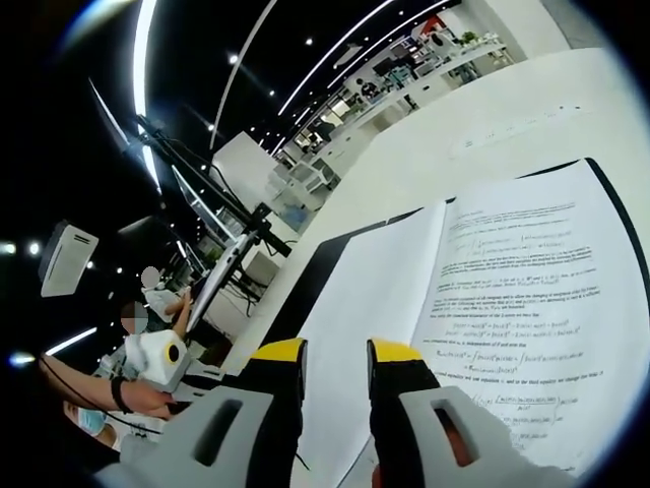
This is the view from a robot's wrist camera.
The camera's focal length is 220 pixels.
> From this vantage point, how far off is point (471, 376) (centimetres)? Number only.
9.2
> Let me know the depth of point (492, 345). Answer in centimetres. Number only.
9.5
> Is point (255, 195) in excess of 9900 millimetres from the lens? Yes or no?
No
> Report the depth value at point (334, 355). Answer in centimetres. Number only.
20.0
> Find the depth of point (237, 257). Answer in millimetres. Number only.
444
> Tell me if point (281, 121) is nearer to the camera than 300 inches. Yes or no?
Yes
